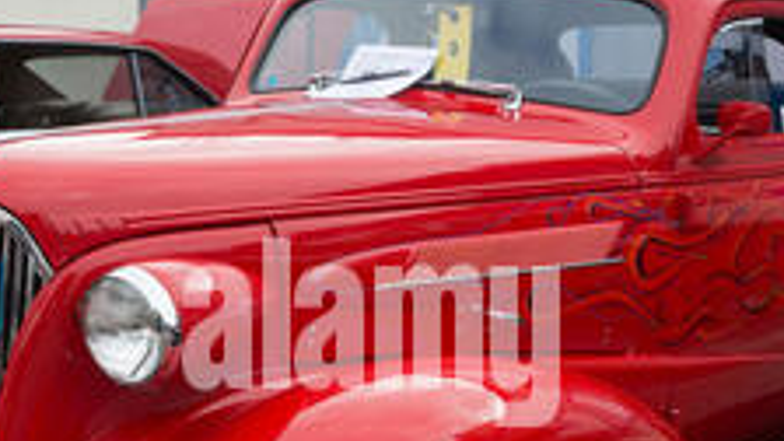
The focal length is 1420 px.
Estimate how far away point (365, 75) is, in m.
3.73
